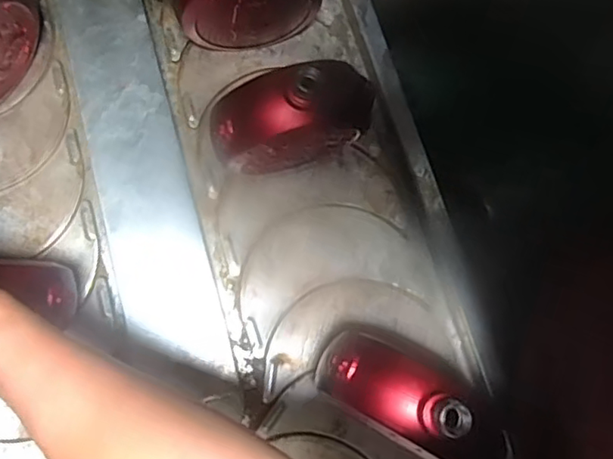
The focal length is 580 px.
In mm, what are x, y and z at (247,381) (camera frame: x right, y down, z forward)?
(-56, 139, 537)

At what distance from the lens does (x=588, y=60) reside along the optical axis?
1.315 meters

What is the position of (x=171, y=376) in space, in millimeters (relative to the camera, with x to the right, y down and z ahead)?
(-122, 132, 513)

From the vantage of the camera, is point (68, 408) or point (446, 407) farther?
point (446, 407)

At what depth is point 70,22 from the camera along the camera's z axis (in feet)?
1.825

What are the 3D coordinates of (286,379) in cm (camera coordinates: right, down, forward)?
(-2.0, 13.6, 53.6)

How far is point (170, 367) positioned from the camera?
0.516 metres

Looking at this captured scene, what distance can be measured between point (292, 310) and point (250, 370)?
0.068m

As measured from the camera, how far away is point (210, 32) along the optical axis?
534 mm

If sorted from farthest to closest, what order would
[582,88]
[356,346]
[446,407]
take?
1. [582,88]
2. [356,346]
3. [446,407]

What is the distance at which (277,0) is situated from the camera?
516 millimetres

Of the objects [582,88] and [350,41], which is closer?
[350,41]

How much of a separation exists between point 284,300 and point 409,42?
38.88 inches

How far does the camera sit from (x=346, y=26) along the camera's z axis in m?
0.626

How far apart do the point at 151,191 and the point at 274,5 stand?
0.209 meters

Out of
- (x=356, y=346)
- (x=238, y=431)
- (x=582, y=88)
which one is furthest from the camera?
(x=582, y=88)

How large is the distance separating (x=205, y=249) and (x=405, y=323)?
0.655ft

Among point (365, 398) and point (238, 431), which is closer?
point (238, 431)

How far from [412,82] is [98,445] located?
1.296 m

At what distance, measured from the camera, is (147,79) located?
551 millimetres

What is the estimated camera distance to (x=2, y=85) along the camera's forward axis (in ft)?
1.668

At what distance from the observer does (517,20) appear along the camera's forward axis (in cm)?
128.1

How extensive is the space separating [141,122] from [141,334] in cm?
20.2
